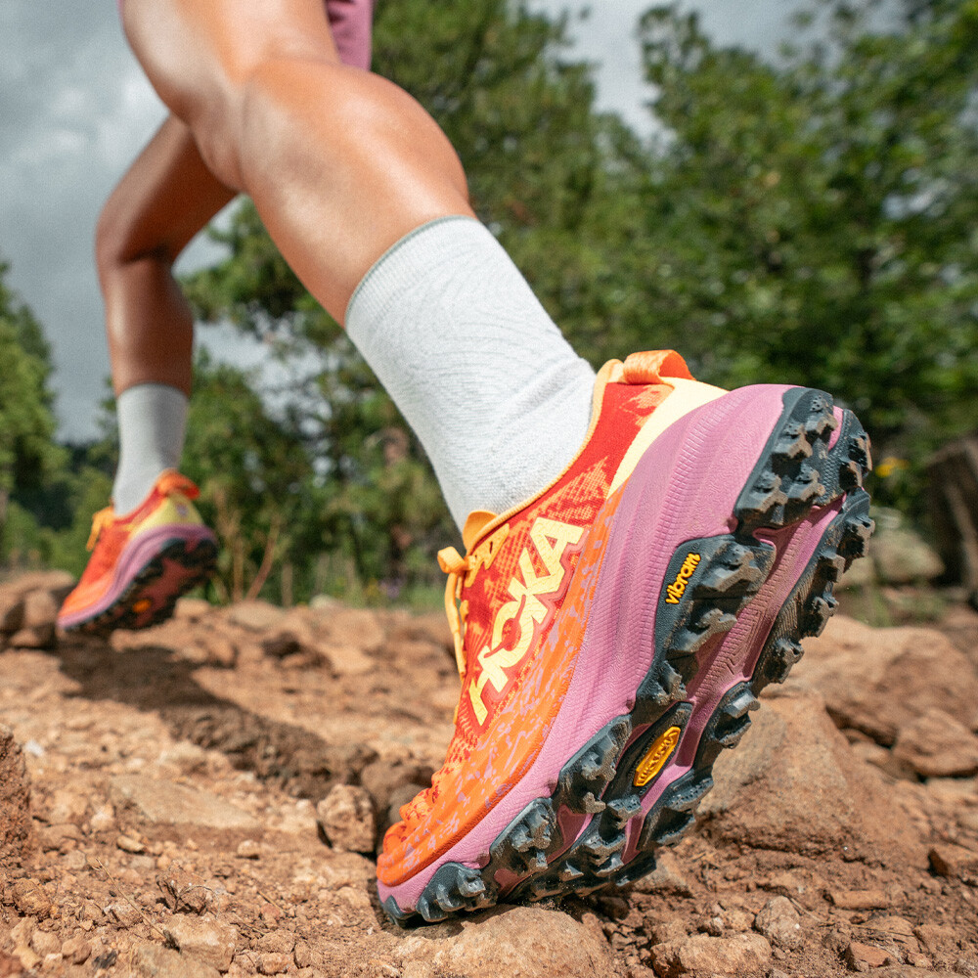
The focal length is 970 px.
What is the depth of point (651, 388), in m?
0.426
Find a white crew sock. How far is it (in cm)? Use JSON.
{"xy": [472, 364], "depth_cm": 43.9}
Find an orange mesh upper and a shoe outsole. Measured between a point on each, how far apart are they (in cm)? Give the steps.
Orange mesh upper: pixel (522, 621), depth ≈ 41.8 cm
Shoe outsole: pixel (669, 673), depth ≈ 36.8 cm
Difference in the image plane ≈ 5.5 cm
Depth difference = 41.8 − 36.8 = 5.0 cm
Straight-line distance = √(difference in the image plane² + depth difference²) = √(5.5² + 5.0²) = 7.4 cm
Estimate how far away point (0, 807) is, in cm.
41.7
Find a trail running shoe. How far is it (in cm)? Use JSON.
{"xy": [628, 633], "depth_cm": 37.8}
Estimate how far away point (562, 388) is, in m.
0.448
